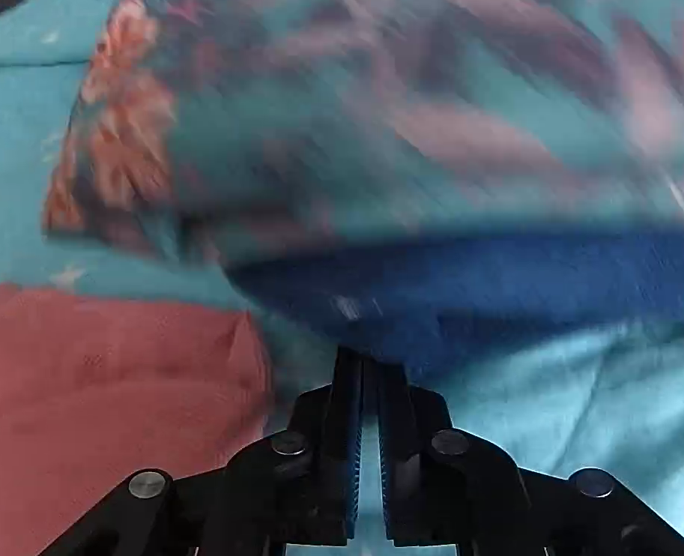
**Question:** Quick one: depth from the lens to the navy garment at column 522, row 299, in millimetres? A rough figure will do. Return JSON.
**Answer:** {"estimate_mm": 80}

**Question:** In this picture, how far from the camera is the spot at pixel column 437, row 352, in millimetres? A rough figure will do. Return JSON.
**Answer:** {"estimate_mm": 102}

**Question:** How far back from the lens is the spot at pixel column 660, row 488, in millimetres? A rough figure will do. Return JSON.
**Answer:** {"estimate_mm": 99}

